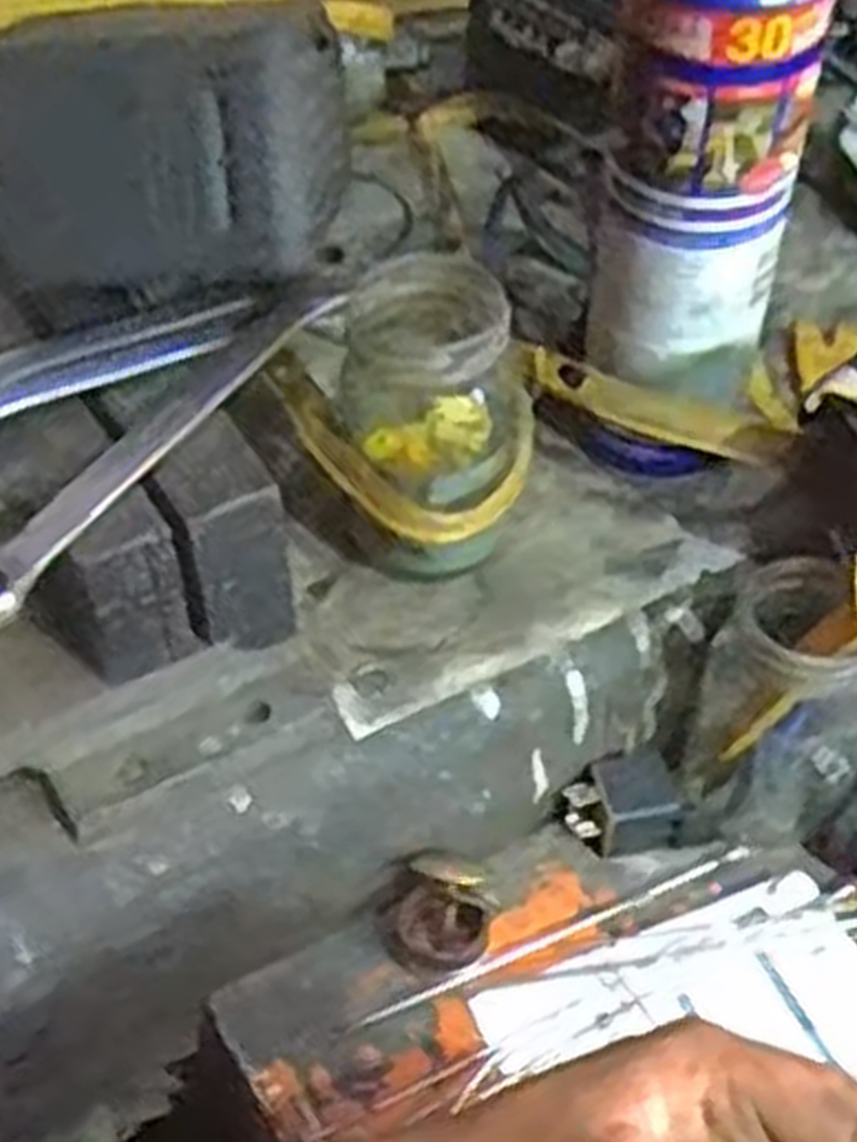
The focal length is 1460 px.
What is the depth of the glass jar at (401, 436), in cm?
52.2
